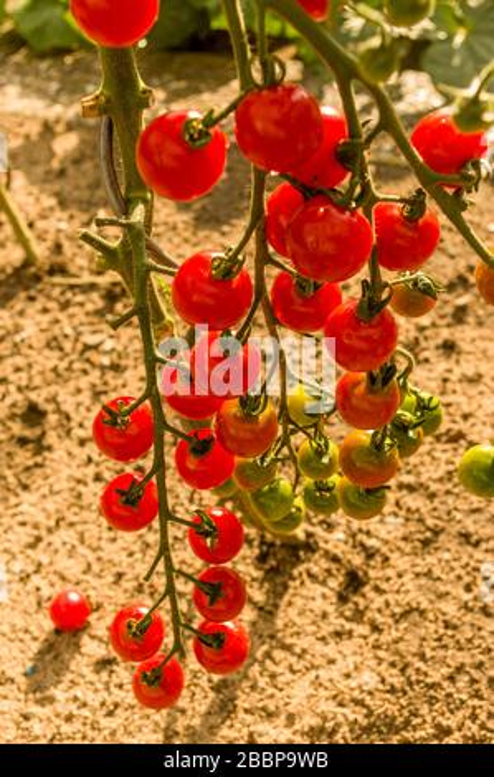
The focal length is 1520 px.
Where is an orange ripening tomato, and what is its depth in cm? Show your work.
Location: (365, 400)
Edge pixels: (336, 392), (397, 410)
Span in the image = sqrt((397 - 336)^2 + (410 - 392)^2) = 64 px
Physical span ≈ 2.2 cm
Distance from the camera = focal length * physical span / span in the image = 1520 * 2.2 / 64 = 52.3 cm
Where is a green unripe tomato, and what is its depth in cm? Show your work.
Location: (361, 500)
Edge pixels: (339, 493), (384, 508)
Span in the image = sqrt((384 - 339)^2 + (508 - 493)^2) = 47 px
Physical span ≈ 1.9 cm
Distance from the camera = focal length * physical span / span in the image = 1520 * 1.9 / 47 = 61.4 cm
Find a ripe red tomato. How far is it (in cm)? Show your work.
Location: (180, 157)
Edge pixels: (141, 134), (218, 179)
Span in the image = sqrt((218 - 141)^2 + (179 - 134)^2) = 89 px
Physical span ≈ 2.8 cm
Distance from the camera = focal length * physical span / span in the image = 1520 * 2.8 / 89 = 47.8 cm
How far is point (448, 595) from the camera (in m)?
0.792
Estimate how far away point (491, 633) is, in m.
0.774
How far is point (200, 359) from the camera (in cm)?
51.9
